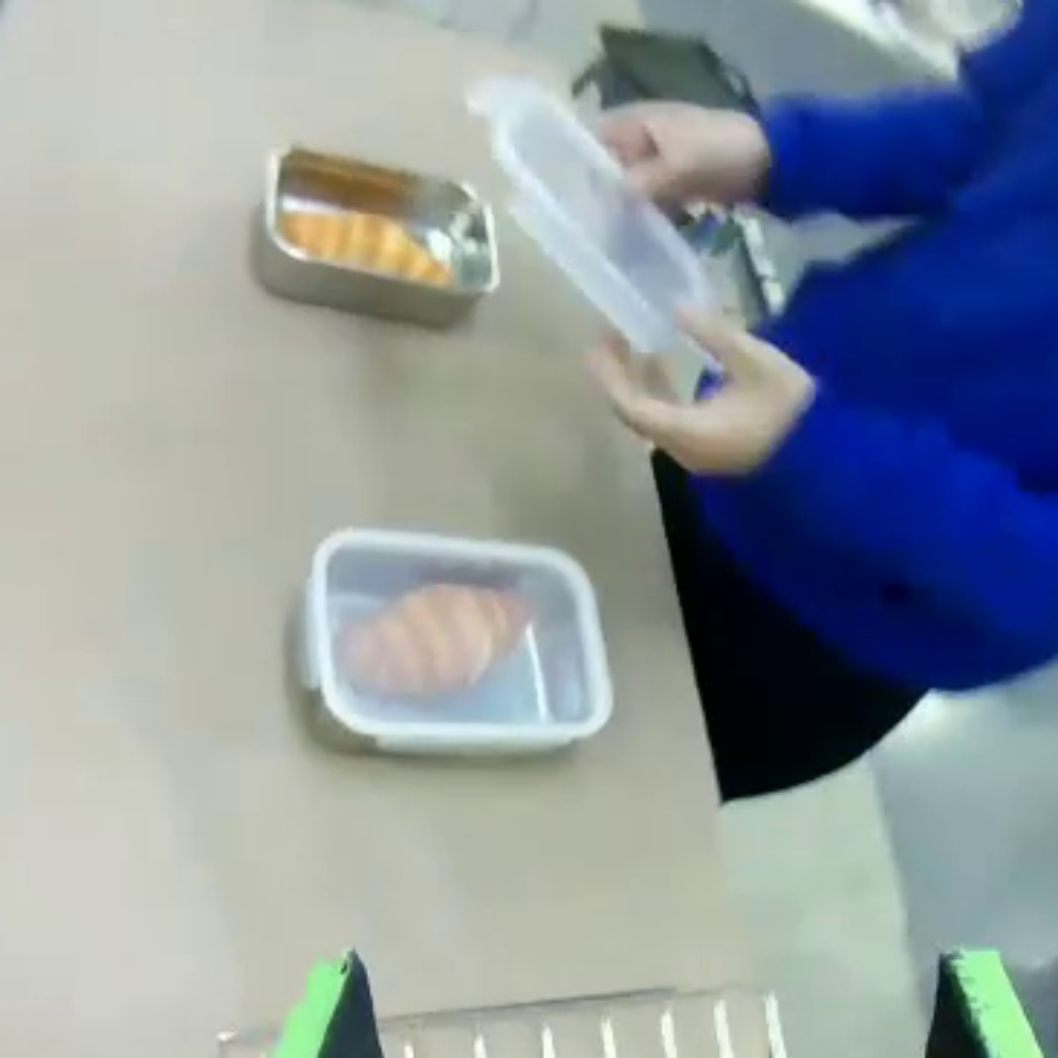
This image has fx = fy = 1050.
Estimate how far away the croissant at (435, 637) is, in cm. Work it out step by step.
Physical size ≈ 6.9 cm
Opposite edges: (435, 585), (435, 695)
Apparent size = 695 - 585 = 110 px
Depth = focal length · physical size / apparent size = 1050 · 6.9 / 110 = 65.9 cm
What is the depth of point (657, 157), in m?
0.637
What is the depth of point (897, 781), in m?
2.177
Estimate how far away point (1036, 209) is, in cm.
57.2
